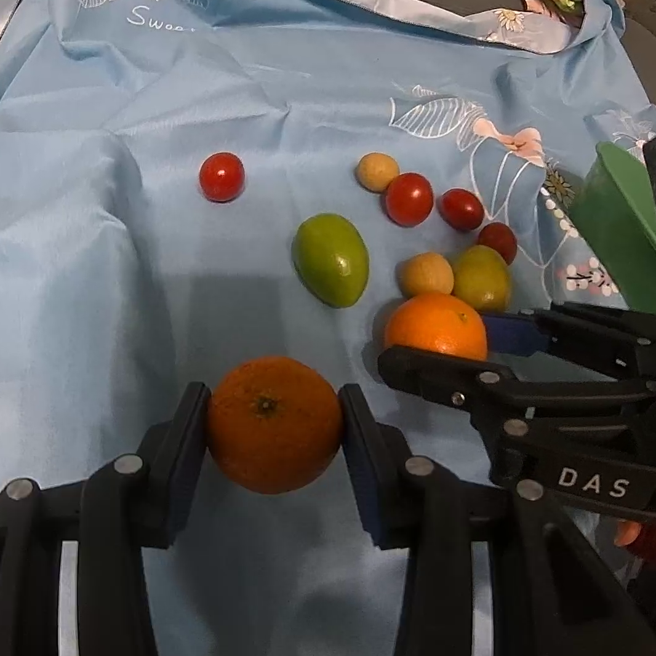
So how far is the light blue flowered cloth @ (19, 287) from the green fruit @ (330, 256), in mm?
149 mm
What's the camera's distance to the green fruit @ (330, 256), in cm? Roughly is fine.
17 cm
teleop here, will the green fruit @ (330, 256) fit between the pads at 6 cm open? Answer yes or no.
yes
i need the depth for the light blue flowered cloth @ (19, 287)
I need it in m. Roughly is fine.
0.15 m
